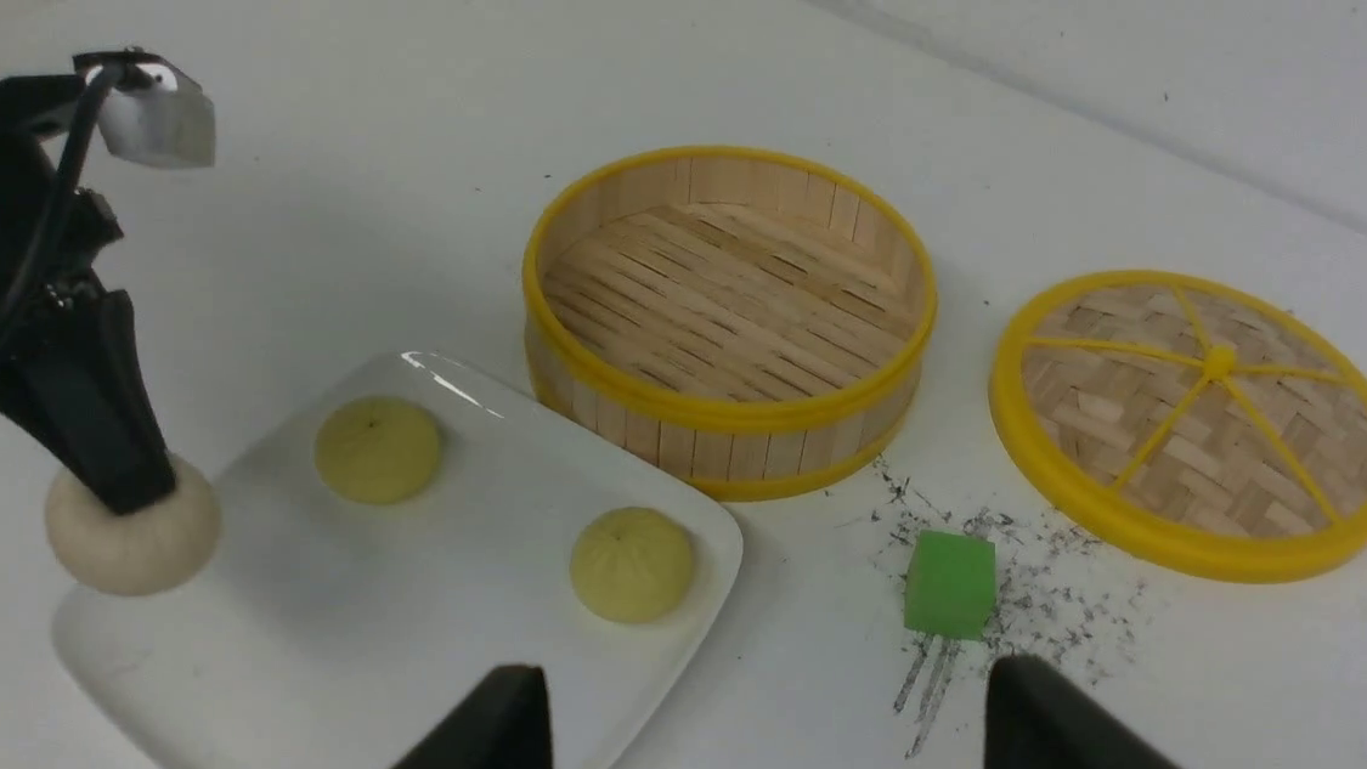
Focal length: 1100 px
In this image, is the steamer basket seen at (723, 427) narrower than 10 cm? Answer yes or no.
no
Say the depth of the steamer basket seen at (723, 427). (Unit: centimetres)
52.3
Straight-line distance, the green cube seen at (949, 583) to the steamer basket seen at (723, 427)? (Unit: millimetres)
127
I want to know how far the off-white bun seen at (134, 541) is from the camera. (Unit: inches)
15.7
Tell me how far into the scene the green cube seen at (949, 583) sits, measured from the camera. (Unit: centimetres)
49.8
